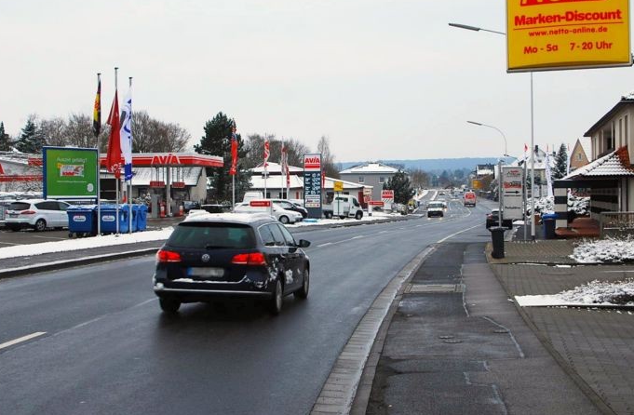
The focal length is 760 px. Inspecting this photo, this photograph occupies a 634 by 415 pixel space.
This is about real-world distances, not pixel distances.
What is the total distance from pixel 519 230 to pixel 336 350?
3830cm

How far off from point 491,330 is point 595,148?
36.2 m

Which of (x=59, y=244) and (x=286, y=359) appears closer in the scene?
(x=286, y=359)

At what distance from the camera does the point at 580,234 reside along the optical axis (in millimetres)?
31840

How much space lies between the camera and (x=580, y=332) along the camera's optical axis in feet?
30.9

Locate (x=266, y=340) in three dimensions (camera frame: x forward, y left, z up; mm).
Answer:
(9520, 632, -1666)

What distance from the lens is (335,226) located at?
53.1m

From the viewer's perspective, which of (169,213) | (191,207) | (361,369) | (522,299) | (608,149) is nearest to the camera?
(361,369)

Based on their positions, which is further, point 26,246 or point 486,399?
point 26,246

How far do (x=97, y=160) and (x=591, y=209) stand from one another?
86.4 ft

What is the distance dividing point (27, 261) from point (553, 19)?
1405 centimetres

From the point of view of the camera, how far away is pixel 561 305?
1167 cm

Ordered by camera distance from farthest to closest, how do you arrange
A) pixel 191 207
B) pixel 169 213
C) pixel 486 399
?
pixel 191 207, pixel 169 213, pixel 486 399

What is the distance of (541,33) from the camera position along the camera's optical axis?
13.2 m

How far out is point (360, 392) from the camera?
6.61 meters

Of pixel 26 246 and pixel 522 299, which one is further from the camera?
pixel 26 246

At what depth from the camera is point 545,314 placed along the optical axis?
11.0m

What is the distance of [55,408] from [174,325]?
4.38 meters

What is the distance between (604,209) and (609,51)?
26.0 m

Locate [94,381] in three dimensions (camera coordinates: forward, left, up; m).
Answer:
(7.13, 2.09, -1.64)

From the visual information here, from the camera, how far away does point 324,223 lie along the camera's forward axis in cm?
5577

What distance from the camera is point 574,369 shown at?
290 inches

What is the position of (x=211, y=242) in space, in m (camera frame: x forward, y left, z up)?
(11.15, 1.55, -0.51)
